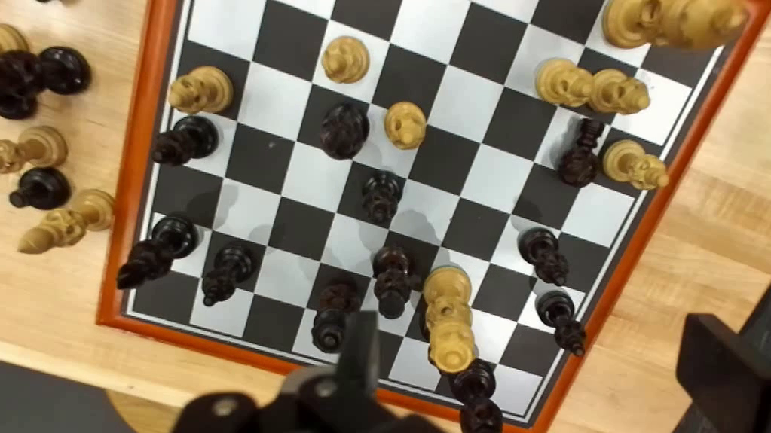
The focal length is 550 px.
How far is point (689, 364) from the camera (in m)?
0.155
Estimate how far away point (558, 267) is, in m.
0.353
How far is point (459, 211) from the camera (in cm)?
39.2
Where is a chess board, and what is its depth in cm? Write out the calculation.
Pixel: (268, 196)
Edge pixels: (128, 133), (656, 222)
Size in the image = √((656 − 128)² + (222 − 133)²) = 535 px
Physical size ≈ 37.3 cm
Depth = focal length × physical size / size in the image = 550 × 37.3 / 535 = 38.3 cm
